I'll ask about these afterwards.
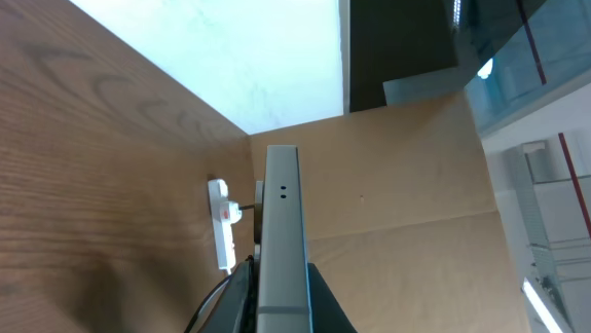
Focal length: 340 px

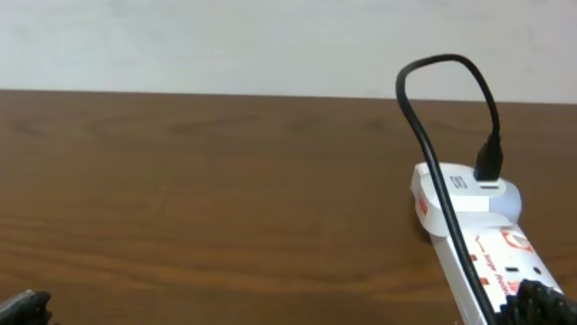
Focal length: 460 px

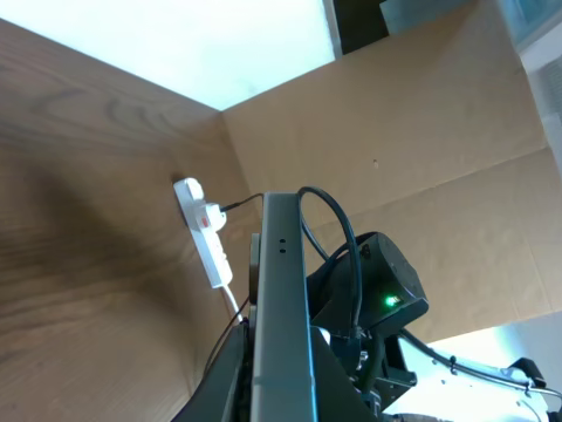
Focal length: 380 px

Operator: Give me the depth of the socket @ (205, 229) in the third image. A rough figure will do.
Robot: 689 millimeters
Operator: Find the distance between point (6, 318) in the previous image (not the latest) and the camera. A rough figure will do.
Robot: 79 millimeters
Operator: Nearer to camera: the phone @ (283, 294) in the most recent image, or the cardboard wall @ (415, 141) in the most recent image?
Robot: The phone
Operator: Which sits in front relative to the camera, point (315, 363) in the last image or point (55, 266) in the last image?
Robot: Point (315, 363) in the last image
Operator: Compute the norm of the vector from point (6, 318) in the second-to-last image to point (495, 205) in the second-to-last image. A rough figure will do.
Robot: 317 millimeters
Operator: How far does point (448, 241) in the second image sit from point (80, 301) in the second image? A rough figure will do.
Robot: 261 millimeters
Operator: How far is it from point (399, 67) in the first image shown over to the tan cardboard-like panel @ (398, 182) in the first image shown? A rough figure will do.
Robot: 378 millimeters
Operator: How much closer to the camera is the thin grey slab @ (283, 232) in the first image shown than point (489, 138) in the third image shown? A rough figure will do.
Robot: 856 millimeters
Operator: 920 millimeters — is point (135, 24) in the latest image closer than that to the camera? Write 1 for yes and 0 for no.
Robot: 1
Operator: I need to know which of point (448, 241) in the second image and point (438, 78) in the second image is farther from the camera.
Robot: Point (438, 78) in the second image
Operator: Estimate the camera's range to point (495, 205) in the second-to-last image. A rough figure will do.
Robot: 329 millimeters
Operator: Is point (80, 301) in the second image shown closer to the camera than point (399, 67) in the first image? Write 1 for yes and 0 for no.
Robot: 1
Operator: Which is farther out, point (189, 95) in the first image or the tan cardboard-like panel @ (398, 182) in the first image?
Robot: The tan cardboard-like panel @ (398, 182) in the first image
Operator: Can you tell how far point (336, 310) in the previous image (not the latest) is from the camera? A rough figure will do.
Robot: 306 millimeters
